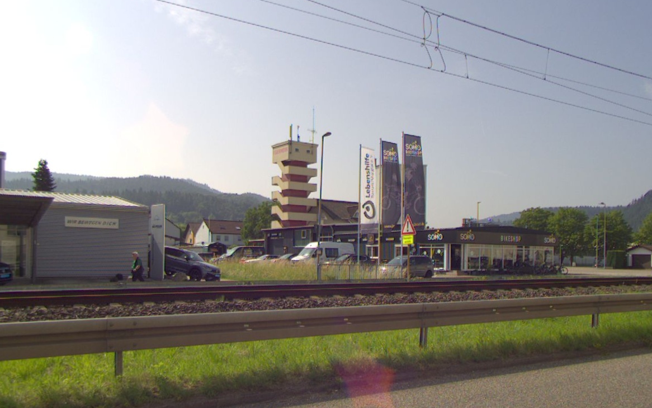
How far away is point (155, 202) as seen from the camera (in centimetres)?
2809

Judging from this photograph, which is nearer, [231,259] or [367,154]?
[367,154]

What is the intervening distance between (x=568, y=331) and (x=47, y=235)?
25573mm

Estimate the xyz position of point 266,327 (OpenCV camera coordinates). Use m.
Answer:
(-0.65, 1.28, 5.85)

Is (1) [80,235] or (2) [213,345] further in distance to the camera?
(1) [80,235]

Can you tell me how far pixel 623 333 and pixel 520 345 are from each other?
249 cm

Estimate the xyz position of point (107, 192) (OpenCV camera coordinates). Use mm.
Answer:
(-14093, -727, 34658)

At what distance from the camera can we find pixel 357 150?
39.7m

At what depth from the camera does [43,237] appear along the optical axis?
1052 inches

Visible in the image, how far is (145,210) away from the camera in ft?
98.4

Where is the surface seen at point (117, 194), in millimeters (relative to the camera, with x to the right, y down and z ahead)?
(-13222, -580, 34147)

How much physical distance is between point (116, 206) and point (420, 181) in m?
18.8

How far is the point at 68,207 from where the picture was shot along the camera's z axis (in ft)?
90.4

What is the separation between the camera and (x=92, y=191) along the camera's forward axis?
34.1 meters

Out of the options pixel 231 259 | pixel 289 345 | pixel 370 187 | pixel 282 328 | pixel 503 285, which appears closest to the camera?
pixel 282 328

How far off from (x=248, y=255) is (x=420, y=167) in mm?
21764

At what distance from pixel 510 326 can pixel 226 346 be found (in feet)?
15.4

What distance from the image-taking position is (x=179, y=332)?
17.3 feet

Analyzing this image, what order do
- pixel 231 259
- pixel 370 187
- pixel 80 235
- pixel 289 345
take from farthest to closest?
pixel 231 259 > pixel 370 187 > pixel 80 235 > pixel 289 345

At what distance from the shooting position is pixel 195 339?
5418mm

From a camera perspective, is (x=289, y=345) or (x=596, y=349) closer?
(x=289, y=345)

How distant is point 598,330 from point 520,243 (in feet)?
160

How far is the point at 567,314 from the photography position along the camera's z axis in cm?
1041
